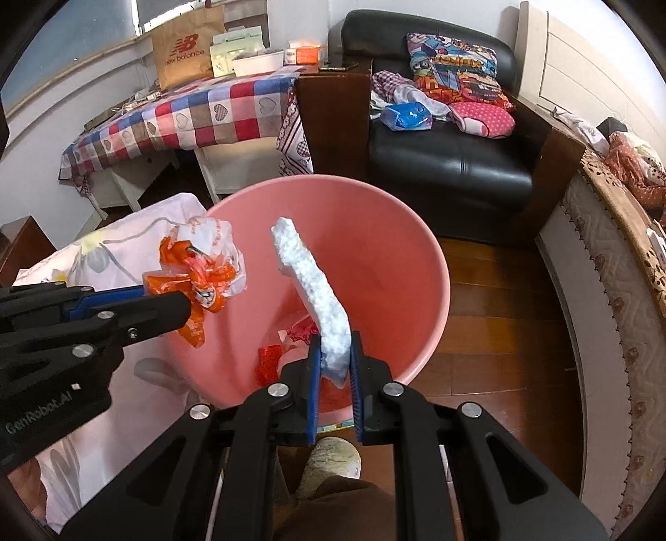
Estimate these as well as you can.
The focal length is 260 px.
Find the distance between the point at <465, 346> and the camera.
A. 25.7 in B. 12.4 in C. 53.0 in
A. 25.7 in
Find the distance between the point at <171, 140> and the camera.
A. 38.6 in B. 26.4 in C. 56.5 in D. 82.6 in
B. 26.4 in
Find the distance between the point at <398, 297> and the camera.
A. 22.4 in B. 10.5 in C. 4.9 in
B. 10.5 in
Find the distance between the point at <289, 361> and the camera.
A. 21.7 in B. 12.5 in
B. 12.5 in
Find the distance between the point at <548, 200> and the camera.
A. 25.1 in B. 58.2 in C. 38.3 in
A. 25.1 in
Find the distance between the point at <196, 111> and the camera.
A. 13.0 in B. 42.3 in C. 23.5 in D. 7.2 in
C. 23.5 in
